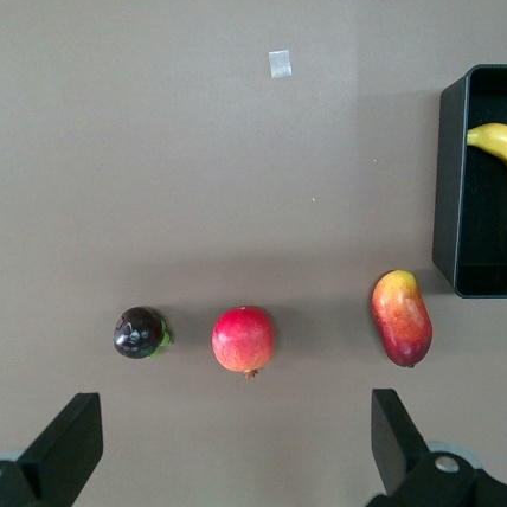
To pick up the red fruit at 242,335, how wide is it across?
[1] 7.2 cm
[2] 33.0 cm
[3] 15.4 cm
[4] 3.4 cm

1

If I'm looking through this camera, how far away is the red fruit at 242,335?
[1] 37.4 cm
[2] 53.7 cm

2

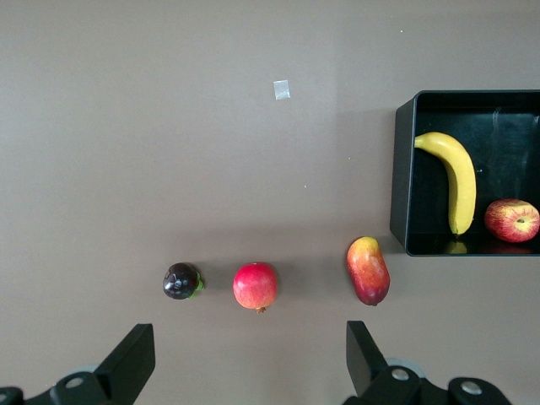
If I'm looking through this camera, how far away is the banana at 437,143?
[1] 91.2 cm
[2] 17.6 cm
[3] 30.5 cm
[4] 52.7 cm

4

